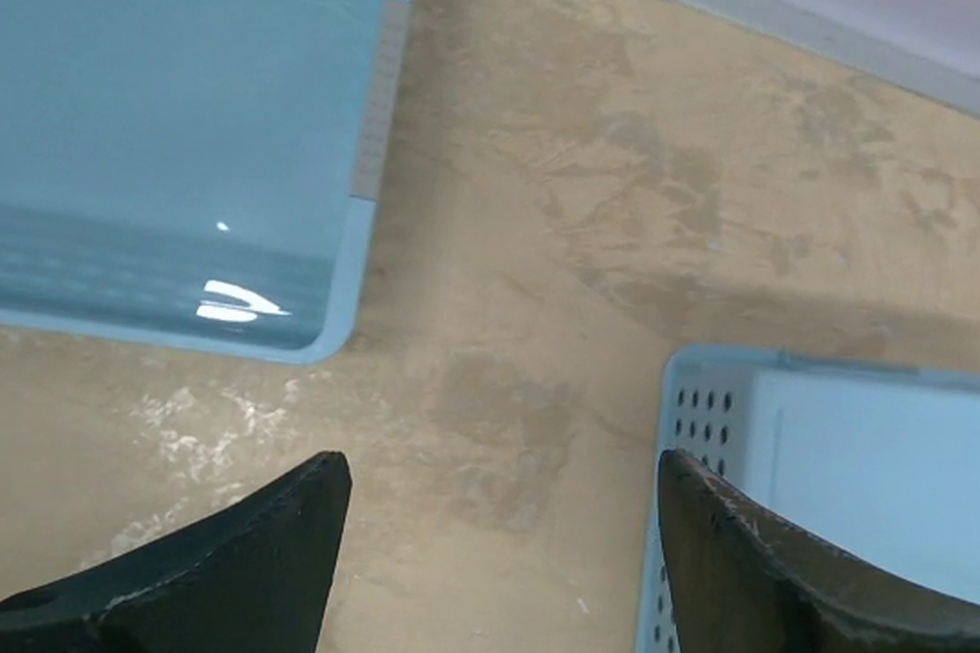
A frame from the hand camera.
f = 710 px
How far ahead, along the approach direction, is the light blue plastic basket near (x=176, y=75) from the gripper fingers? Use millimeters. around 234 millimeters
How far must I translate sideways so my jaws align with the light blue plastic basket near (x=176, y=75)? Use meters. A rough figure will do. left by 0.16 meters
